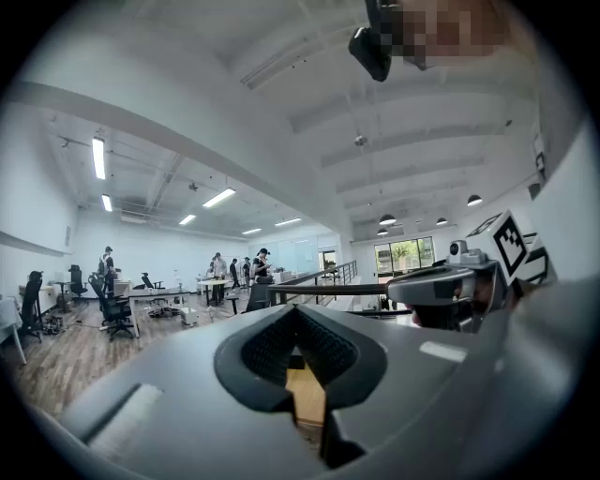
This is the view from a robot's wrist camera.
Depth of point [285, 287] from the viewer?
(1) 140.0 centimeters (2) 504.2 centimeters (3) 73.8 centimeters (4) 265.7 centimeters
1

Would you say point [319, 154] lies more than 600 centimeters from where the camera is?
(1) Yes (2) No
2

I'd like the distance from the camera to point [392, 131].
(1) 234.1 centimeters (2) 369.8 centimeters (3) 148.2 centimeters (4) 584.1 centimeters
1

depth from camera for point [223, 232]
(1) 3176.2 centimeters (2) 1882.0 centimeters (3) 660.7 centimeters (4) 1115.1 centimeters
3

